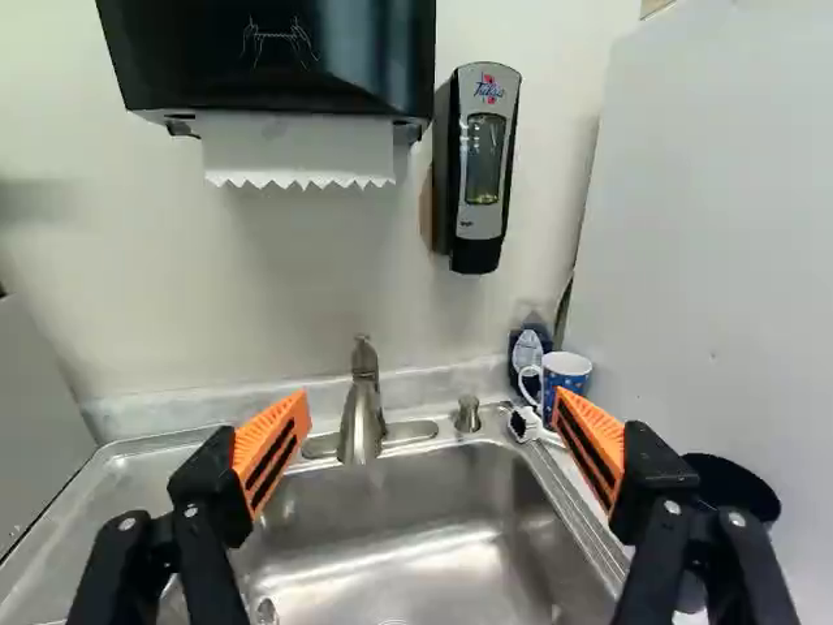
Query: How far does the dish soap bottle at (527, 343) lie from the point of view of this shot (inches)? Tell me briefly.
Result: That's 24.9 inches.
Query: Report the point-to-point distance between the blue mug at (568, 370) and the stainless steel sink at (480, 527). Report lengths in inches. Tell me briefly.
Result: Around 14.2 inches, point to point.
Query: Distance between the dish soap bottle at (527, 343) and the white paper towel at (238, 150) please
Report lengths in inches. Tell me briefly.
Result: I'd say 21.8 inches.
